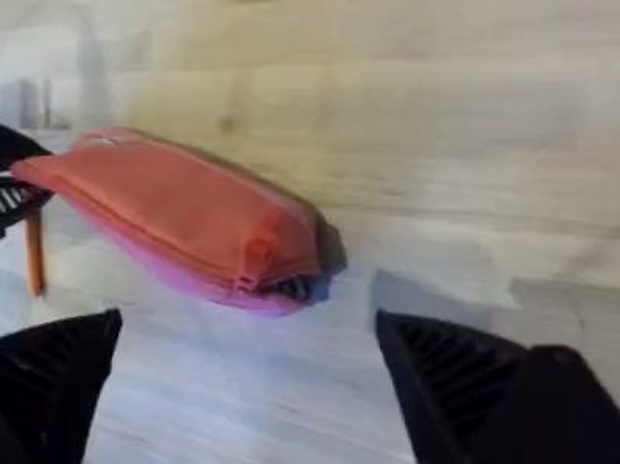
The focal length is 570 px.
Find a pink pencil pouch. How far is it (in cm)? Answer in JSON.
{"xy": [214, 231], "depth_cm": 32.3}
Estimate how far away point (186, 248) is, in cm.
31.8
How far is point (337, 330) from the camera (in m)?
0.362
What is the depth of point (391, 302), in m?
0.342
